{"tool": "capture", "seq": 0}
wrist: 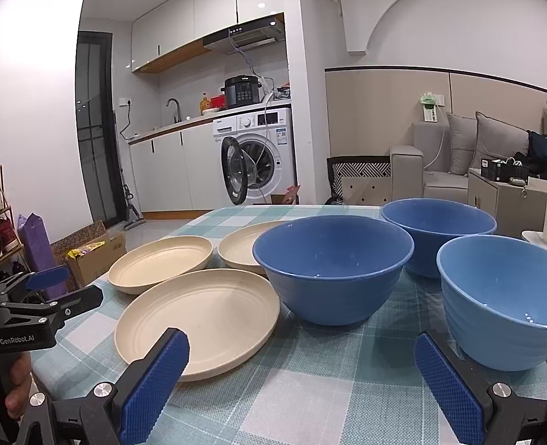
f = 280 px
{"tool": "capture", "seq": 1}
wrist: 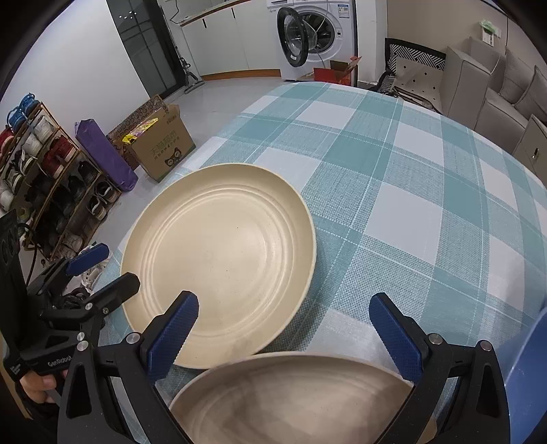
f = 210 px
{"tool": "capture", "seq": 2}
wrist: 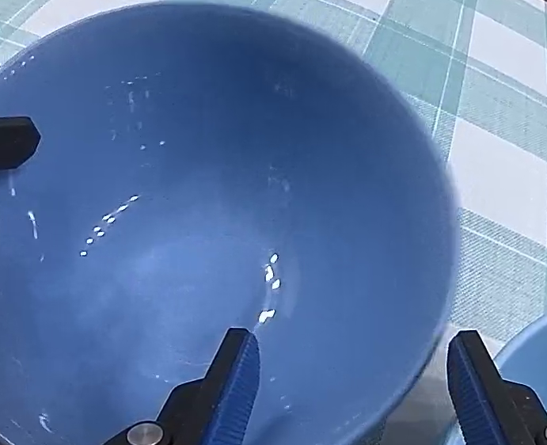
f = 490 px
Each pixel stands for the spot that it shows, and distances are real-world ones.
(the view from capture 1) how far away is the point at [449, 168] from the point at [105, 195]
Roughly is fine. 1.5 m
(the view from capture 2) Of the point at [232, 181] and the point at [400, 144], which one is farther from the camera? the point at [232, 181]
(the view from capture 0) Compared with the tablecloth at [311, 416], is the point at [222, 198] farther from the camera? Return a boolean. true
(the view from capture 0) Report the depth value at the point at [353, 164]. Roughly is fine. 2.2 m
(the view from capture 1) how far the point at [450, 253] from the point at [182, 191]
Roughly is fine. 0.3 m
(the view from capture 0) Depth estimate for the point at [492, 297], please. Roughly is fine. 0.2 m
